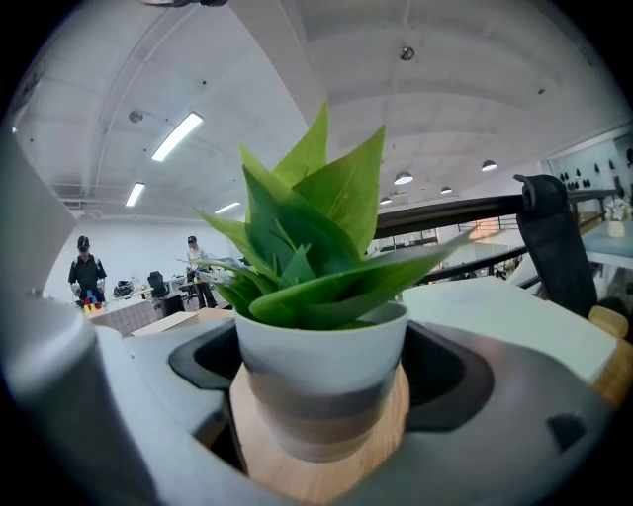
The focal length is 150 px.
What distance separates the spot at pixel (387, 130) from the camera? Reply in plain English. Answer: From the viewpoint of this photo, the spot at pixel (387, 130) is 312 cm away.
Estimate the distance between the camera and the spot at pixel (230, 182). Reply in plain English. Answer: The spot at pixel (230, 182) lies at roughly 445 cm from the camera.
Work out how far the spot at pixel (219, 207) is from the camera's viewpoint. Reply in plain English. Answer: The spot at pixel (219, 207) sits 573 cm from the camera.
How far is the spot at pixel (344, 112) from me, looking through this camera? Reply in plain English. Answer: Along the camera's viewing axis, the spot at pixel (344, 112) is 253 cm out.
